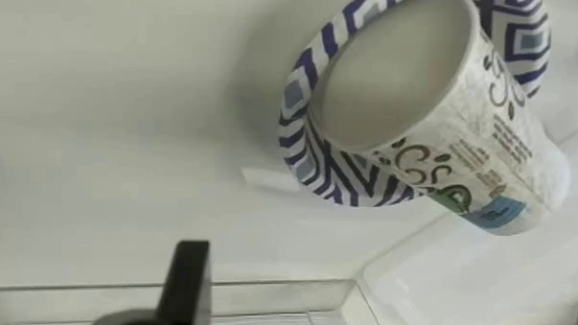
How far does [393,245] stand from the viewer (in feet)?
1.63

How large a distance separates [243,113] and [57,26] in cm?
10.9

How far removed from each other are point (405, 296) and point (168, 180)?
0.24m

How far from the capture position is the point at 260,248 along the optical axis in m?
0.45

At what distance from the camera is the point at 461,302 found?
22.66 inches

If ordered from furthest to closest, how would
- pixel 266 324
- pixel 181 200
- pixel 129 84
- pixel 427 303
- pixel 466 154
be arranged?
pixel 427 303 > pixel 266 324 > pixel 181 200 > pixel 129 84 > pixel 466 154

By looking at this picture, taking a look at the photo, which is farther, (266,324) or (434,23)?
(266,324)

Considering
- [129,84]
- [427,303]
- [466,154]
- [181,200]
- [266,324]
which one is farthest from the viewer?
[427,303]

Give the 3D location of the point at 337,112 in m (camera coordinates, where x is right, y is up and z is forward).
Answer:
(0.023, 0.023, 0.335)

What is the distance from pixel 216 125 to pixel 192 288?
0.25 m

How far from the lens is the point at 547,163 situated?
1.102ft

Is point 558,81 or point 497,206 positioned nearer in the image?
point 497,206

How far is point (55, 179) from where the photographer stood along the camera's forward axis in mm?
361

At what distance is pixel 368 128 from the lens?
317 millimetres

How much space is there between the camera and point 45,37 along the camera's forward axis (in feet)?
1.01

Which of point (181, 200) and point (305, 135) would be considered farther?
point (181, 200)

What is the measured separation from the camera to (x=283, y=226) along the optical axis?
0.45 m

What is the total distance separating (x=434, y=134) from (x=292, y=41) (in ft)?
0.31

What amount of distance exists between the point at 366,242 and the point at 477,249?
99 mm

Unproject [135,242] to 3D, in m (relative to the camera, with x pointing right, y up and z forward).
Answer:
(-0.091, -0.047, 0.411)

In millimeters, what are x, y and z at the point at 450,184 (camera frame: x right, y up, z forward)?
(73, -10, 324)

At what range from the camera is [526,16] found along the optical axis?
13.57 inches

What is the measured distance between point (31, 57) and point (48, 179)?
74 mm
